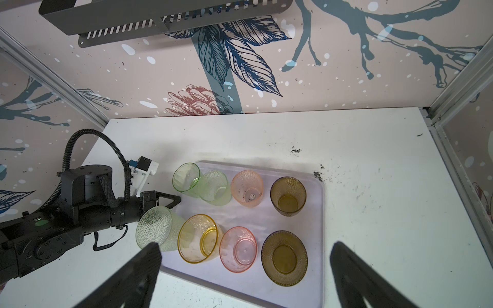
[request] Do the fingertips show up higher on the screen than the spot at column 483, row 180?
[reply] no
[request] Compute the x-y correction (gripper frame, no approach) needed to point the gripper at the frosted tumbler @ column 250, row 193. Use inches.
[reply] 0.7 in to the right, 8.4 in down
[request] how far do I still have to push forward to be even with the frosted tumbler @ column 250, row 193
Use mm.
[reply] 301 mm
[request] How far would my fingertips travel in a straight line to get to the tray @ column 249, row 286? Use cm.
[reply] 34.2 cm
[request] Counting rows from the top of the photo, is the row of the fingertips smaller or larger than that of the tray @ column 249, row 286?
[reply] smaller
